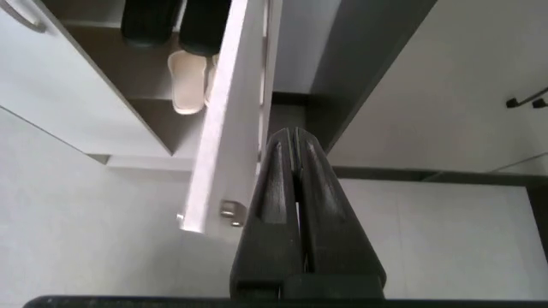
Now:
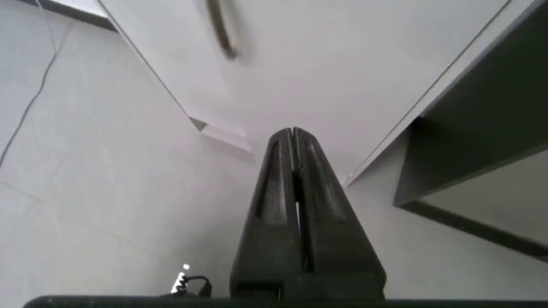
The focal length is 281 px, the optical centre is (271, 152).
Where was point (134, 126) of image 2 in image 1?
[27, 180]
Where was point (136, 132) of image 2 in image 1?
[32, 185]
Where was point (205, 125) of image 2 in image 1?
[110, 156]
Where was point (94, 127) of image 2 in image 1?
out of view
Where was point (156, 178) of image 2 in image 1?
[70, 226]
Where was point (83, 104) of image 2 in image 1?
out of view
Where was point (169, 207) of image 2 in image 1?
[94, 250]
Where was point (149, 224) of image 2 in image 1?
[75, 276]
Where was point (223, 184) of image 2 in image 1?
[144, 209]
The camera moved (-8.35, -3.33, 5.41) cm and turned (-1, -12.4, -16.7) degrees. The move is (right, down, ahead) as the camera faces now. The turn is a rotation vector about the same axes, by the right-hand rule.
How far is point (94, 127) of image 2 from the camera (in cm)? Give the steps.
In image 1: out of view, so can't triangulate
Depth by eye ≈ 105.4 cm
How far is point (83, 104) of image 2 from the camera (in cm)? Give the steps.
In image 1: out of view, so can't triangulate
Depth by eye ≈ 109.4 cm
